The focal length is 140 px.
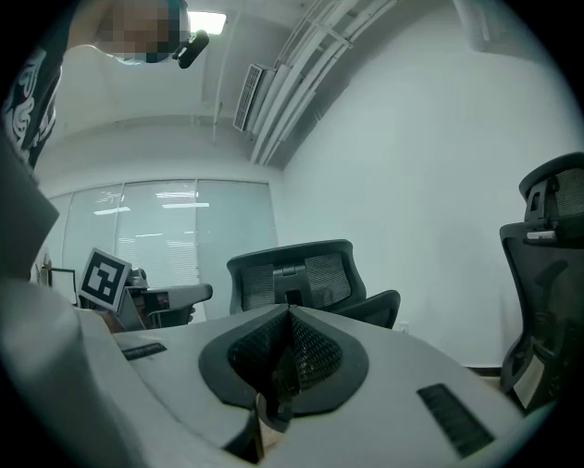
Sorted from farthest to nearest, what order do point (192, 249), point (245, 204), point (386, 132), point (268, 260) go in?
point (245, 204)
point (192, 249)
point (386, 132)
point (268, 260)

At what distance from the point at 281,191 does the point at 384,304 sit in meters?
2.203

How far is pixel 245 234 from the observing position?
1.819 metres

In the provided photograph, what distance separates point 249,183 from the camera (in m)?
2.014

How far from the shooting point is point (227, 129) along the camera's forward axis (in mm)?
1997

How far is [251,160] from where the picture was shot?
6.843 ft

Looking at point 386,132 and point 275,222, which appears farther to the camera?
point 275,222

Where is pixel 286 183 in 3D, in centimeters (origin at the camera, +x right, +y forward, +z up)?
(-9.2, 224.0, 83.1)

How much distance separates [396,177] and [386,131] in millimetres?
386

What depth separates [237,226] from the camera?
5.874ft

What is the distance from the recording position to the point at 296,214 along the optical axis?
2008mm

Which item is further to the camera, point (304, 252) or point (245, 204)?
point (245, 204)

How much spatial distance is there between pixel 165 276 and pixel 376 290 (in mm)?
2179

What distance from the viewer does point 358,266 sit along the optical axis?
1150mm

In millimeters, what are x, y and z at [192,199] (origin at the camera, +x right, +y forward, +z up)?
(-1302, 1583, 450)

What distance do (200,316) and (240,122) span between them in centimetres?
246.2

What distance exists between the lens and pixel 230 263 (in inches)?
10.53

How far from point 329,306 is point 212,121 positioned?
2980 millimetres

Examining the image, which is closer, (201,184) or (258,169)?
(201,184)

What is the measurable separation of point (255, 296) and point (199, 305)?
5.203 ft

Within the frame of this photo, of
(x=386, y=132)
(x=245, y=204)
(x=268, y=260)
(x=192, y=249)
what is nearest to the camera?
(x=268, y=260)

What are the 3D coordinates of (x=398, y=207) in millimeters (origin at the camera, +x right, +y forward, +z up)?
(745, 833, 187)

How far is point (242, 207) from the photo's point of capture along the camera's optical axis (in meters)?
1.890
